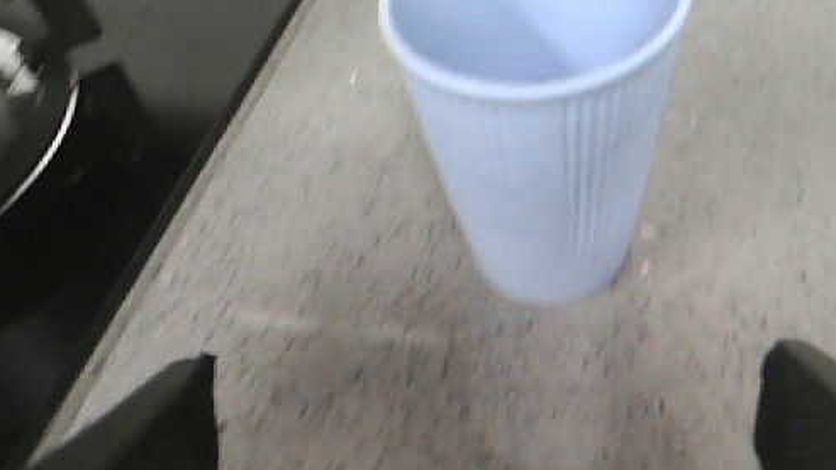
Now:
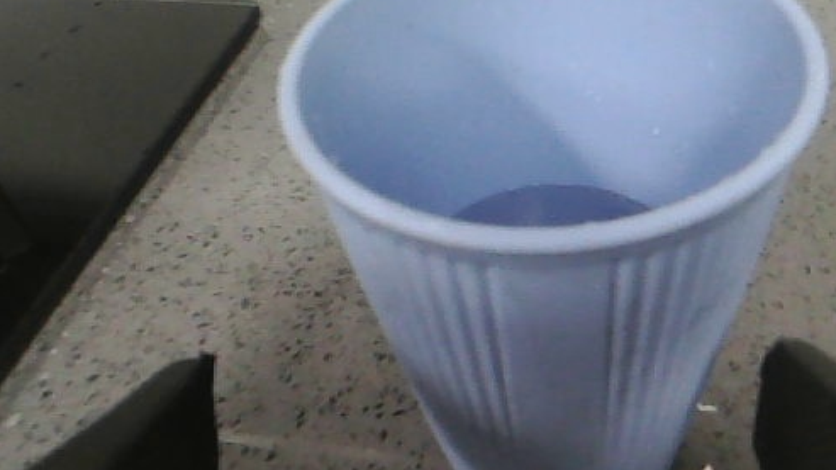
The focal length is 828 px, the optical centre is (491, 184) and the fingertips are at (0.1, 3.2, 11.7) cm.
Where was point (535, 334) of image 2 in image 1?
[525, 152]
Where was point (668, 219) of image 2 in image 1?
[593, 81]
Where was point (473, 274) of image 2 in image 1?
[491, 116]
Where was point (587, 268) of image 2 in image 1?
[550, 110]
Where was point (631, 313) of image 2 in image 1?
[577, 138]
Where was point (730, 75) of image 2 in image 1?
out of view
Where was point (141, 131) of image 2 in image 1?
[243, 47]
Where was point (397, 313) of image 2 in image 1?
[447, 144]
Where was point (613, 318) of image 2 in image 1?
[566, 141]
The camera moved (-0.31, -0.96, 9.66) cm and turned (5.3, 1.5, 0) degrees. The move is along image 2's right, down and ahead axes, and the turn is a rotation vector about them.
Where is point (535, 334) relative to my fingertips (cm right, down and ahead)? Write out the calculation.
Same point in image 1: (525, 152)
Lens distortion: small
Without the rotation = (525, 152) rotated by (-5.3, -1.5, 0) degrees = (503, 229)
Shift in y = 229 - 334 = -105 px
Pixels from centre = 229 - 184 = 45 px
Depth = (focal length × move down - pixels from centre × move ahead) / shift = (828 × (-0.96) - 45 × 9.66) / (-105) = (-794.88 - 434.7) / (-105) = -1229.58 / (-105) = 11.7 cm
Right of the camera = (x - centre x) × depth / focal length = (535 - 491) × 11.7 / 828 = 0.6 cm
Down from the camera = (y - centre y) × depth / focal length = (334 - 184) × 11.7 / 828 = 2.1 cm
Offset = (right, down, depth) - fingertips = (0.6, 2.1, 11.7) - (0.1, 3.2, 11.7) = (0.5, -1.1, 0.0) cm
Is that point where the fingertips would close? yes
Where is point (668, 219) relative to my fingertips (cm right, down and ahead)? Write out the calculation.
Same point in image 1: (593, 81)
Lens distortion: small
Without the rotation = (593, 81) rotated by (-5.3, -1.5, 0) degrees = (570, 158)
Shift in x = 570 - 668 = -98 px
Pixels from centre = 570 - 491 = 79 px
Depth = (focal length × move right - pixels from centre × move ahead) / shift = (828 × (-0.31) - 79 × 9.66) / (-98) = (-256.68 - 763.14) / (-98) = -1019.82 / (-98) = 10.4 cm
Right of the camera = (x - centre x) × depth / focal length = (668 - 491) × 10.4 / 828 = 2.2 cm
Down from the camera = (y - centre y) × depth / focal length = (219 - 184) × 10.4 / 828 = 0.4 cm
Offset = (right, down, depth) - fingertips = (2.2, 0.4, 10.4) - (0.1, 3.2, 11.7) = (2.1, -2.8, -1.3) cm
Is that point where the fingertips would close? no
